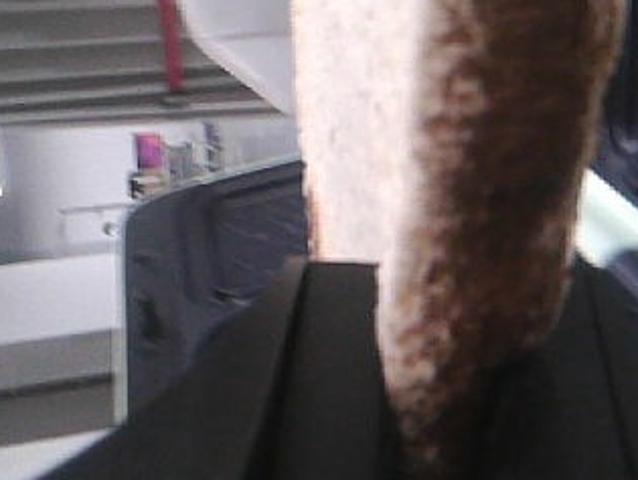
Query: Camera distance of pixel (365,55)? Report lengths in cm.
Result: 14.0cm.
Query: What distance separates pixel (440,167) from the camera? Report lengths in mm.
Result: 78mm.
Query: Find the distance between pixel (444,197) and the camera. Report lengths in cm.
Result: 7.9cm.
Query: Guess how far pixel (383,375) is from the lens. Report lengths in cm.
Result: 9.5cm.
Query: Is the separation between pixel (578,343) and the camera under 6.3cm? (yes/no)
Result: No.
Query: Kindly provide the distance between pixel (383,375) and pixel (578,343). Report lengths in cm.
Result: 1.9cm.
